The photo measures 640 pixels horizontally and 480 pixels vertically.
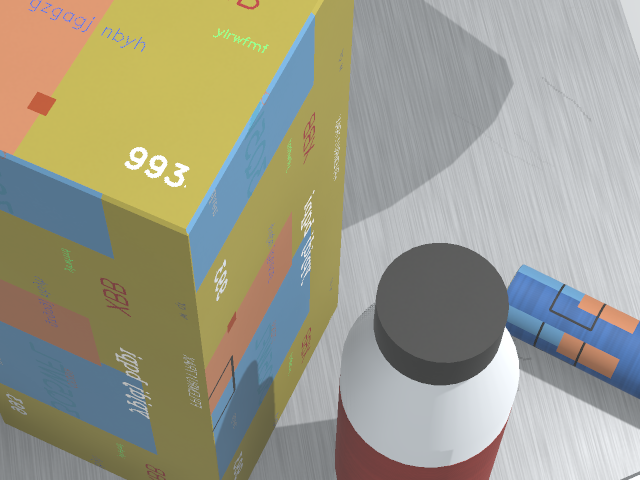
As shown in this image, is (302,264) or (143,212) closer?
(143,212)

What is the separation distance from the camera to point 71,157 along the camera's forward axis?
30.9cm

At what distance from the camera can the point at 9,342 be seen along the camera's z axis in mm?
405

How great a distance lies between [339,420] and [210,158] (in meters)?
0.126

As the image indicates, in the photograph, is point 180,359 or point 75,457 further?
point 75,457

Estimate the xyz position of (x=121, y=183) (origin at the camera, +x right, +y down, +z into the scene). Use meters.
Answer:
(-0.038, -0.011, 0.306)

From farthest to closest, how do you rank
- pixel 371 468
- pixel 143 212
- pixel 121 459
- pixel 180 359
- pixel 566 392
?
pixel 566 392 → pixel 121 459 → pixel 371 468 → pixel 180 359 → pixel 143 212

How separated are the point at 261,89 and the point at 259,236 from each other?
50 millimetres

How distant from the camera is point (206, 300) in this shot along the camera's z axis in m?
0.335

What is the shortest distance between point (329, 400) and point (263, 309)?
9.3cm

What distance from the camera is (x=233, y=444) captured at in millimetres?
424

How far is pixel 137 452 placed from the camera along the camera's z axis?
1.433ft

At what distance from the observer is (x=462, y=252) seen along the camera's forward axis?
36.6cm

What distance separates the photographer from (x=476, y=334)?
0.357m

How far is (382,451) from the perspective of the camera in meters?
0.393

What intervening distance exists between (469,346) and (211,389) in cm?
6.2

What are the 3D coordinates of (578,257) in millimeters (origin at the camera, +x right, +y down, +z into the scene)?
(81, 5, 502)
